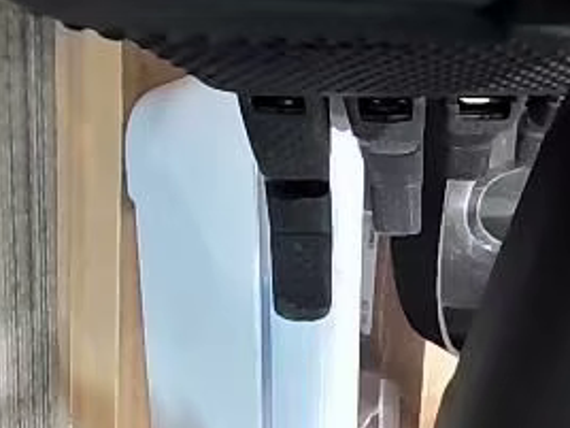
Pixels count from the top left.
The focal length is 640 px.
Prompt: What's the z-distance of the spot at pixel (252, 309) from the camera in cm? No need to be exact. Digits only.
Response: 25

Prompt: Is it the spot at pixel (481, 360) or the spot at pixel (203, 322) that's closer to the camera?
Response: spot at pixel (481, 360)

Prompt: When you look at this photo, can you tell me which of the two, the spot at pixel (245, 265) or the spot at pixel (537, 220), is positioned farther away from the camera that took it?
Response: spot at pixel (245, 265)

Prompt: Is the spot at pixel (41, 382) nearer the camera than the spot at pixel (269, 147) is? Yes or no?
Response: no

